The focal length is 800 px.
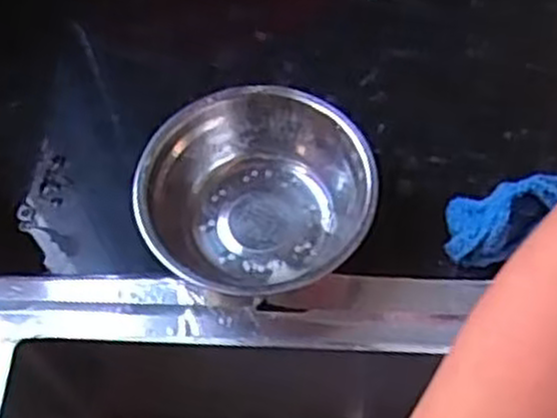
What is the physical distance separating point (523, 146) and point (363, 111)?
0.122m

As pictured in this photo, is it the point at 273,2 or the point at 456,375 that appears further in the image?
the point at 273,2

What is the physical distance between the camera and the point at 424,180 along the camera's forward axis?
1.942 feet

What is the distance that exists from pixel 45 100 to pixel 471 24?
35.3cm

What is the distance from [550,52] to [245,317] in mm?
327

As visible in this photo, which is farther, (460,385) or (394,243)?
(394,243)

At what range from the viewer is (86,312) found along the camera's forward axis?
55.3cm

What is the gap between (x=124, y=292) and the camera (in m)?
0.559

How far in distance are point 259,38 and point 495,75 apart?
0.632ft

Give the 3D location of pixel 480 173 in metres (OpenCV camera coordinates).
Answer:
(0.148, -0.026, 0.592)

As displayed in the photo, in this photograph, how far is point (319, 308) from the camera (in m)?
0.557

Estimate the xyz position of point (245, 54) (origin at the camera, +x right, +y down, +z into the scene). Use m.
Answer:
(-0.027, -0.127, 0.656)

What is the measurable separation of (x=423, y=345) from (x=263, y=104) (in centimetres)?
20.0

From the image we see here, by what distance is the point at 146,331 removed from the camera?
1.786 feet

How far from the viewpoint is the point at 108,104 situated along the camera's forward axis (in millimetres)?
631

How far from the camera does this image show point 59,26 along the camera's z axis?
684 millimetres

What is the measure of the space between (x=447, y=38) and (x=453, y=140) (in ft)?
0.339

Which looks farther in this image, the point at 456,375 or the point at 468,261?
the point at 468,261

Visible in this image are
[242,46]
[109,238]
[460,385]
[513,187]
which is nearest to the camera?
[460,385]

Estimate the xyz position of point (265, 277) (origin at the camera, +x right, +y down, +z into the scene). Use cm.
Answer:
(-0.9, 4.7, 55.9)

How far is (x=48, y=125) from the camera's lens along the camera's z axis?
624 mm

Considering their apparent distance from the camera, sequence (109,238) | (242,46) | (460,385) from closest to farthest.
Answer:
(460,385) < (109,238) < (242,46)

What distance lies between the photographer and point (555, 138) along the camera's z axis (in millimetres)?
600
